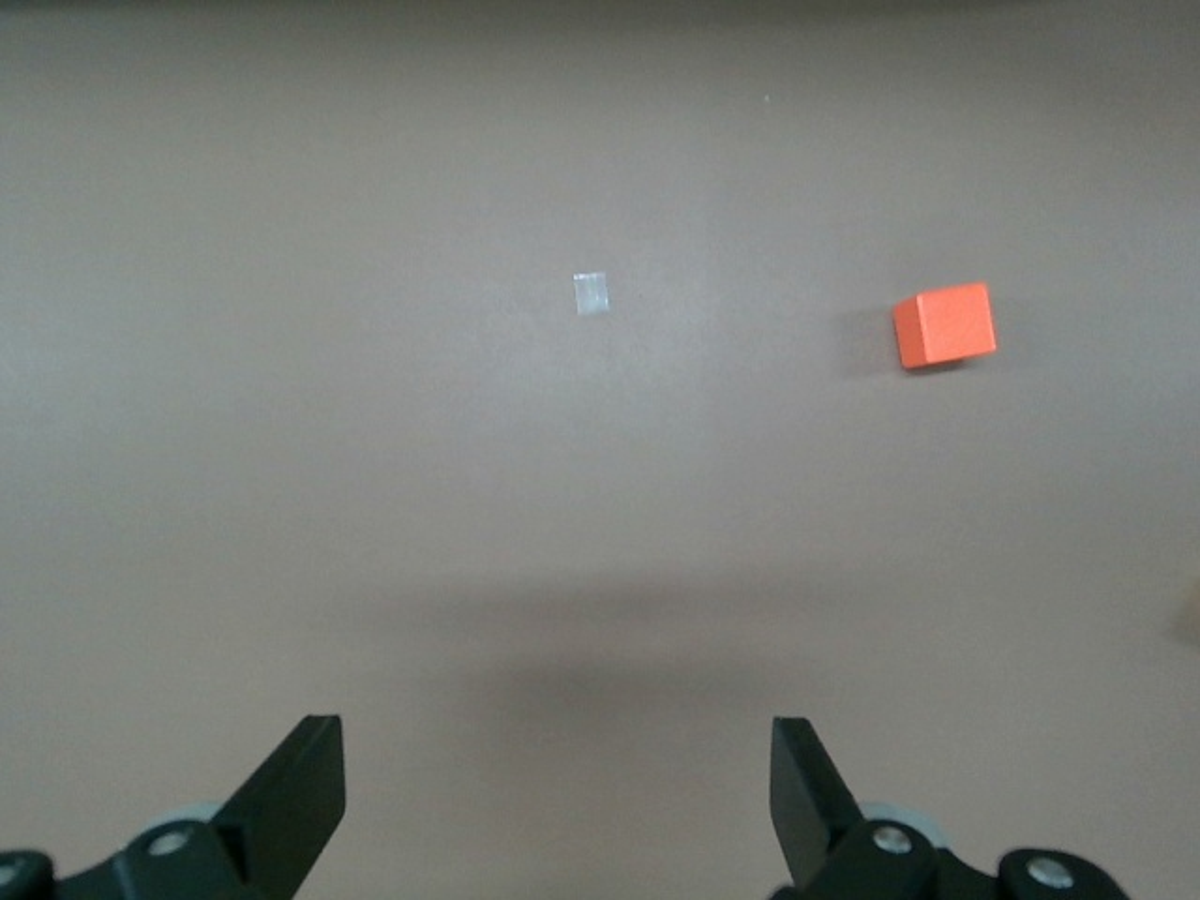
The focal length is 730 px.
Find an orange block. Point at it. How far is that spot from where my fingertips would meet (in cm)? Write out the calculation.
Where the fingertips would meet: at (560, 733), depth ≈ 16.4 cm
Orange block: at (944, 327), depth ≈ 50.7 cm
Ahead = object depth − fingertip depth = 50.7 − 16.4 = 34.3 cm
Right of the fingertips ≈ 24.7 cm
Down from the fingertips ≈ -15.4 cm
Total distance = √(ahead² + right² + down²) = √(34.3² + 24.7² + (-15.4)²) = 45.0 cm
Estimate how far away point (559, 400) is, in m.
0.55
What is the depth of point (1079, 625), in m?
0.56
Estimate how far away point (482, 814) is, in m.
0.57
